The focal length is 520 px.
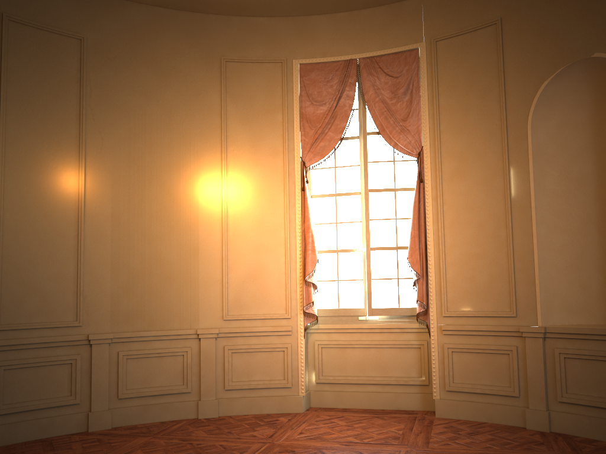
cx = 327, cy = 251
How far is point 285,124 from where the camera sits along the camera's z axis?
18.5 ft

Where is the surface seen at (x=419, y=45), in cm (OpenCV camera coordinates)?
(95, -211, 539)

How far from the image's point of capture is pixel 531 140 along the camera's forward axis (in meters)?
4.72

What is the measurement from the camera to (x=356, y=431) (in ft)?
15.2

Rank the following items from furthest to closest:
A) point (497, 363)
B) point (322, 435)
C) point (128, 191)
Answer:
point (128, 191) > point (497, 363) > point (322, 435)

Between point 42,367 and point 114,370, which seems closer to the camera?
point 42,367

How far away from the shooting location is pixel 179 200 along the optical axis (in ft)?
17.8

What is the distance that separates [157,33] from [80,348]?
3274mm

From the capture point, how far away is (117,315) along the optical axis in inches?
200

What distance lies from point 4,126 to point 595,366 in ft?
17.8

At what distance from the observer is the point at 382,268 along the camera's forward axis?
217 inches

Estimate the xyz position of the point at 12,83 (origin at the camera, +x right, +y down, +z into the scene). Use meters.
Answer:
(-2.82, -1.51, 4.71)

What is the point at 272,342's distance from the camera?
5478 mm

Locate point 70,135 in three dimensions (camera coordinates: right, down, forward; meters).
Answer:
(-2.44, -1.11, 4.99)

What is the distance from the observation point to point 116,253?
16.8 ft

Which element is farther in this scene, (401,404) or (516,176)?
(401,404)

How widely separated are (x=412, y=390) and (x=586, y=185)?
261 cm

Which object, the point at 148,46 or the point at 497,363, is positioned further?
the point at 148,46

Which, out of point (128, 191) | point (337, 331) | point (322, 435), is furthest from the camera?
point (337, 331)

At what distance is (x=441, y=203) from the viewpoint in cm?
518

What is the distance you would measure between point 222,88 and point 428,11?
2287 mm

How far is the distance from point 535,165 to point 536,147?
18 centimetres

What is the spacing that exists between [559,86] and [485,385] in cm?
280
